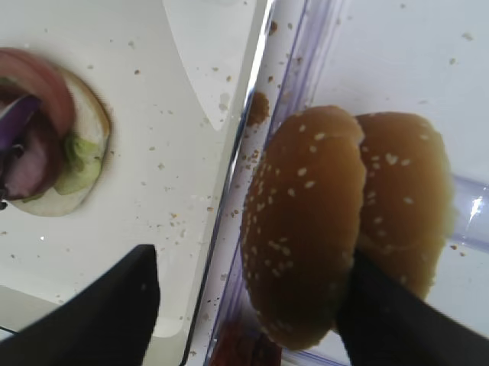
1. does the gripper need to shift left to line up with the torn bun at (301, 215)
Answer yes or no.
No.
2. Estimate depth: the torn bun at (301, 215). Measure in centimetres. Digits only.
10.7
